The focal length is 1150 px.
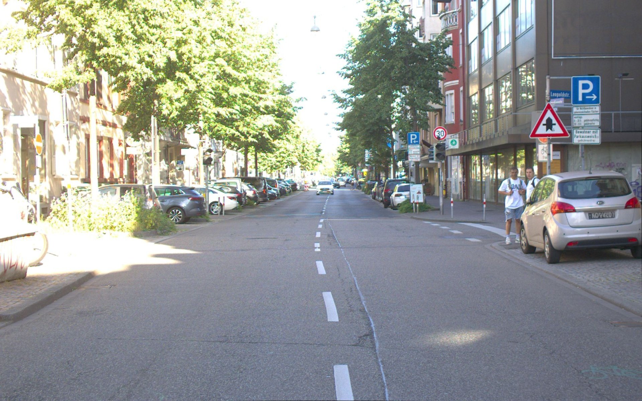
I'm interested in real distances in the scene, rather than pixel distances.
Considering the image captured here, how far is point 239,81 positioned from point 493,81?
562 inches

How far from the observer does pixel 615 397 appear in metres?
8.18

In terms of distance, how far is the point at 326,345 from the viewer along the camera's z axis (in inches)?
422

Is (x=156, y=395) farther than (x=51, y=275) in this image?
No

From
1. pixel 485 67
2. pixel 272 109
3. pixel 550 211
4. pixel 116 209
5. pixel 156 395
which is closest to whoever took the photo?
pixel 156 395

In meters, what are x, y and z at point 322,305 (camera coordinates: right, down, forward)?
(0.05, 1.30, 13.67)

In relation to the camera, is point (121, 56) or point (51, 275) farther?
point (121, 56)

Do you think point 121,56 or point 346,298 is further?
point 121,56

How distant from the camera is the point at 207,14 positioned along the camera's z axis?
42773 mm

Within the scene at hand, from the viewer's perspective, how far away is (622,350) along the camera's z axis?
1045cm

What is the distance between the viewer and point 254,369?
931 centimetres

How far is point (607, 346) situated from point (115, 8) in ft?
82.7

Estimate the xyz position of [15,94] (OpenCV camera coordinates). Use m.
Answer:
(-10.83, -3.63, 40.92)

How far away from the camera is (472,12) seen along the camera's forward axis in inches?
2775

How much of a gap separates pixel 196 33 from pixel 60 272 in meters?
25.0

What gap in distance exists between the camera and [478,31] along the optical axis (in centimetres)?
6944

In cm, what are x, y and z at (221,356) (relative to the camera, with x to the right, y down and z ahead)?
(-85, 138, 997)

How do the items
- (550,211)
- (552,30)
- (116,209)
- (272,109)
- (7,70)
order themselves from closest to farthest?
(550,211), (116,209), (7,70), (552,30), (272,109)

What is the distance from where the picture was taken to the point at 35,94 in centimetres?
4354

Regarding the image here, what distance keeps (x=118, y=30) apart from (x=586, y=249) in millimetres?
16482

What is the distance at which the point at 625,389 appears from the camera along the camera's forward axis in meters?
8.37

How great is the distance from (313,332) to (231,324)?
1.12 m

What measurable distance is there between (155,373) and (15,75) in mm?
33659
